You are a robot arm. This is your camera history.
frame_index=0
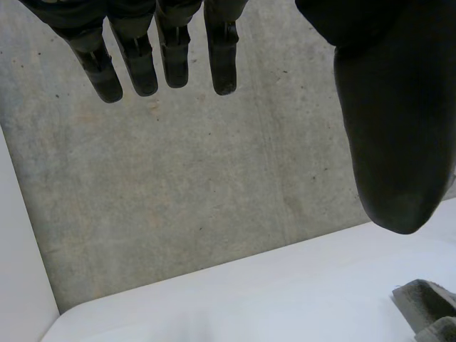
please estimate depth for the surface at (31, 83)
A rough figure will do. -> 24 inches
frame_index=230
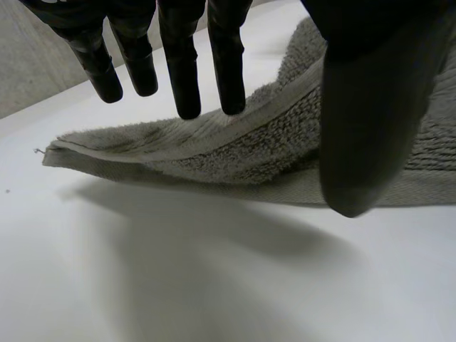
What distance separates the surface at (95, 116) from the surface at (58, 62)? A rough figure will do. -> 9 inches
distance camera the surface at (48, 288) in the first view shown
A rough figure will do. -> 24 inches
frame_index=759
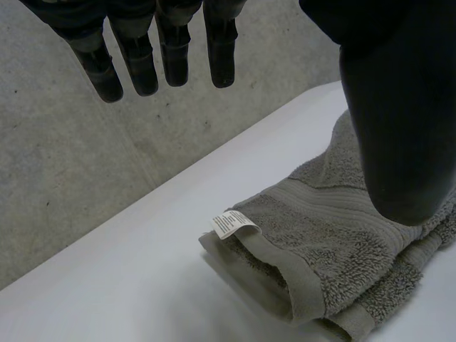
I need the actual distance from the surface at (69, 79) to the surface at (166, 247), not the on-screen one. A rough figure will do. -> 17 inches
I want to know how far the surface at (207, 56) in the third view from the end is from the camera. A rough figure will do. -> 25 inches
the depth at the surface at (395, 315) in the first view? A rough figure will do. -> 17 inches
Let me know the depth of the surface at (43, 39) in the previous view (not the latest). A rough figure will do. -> 21 inches
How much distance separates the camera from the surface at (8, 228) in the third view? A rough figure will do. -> 21 inches
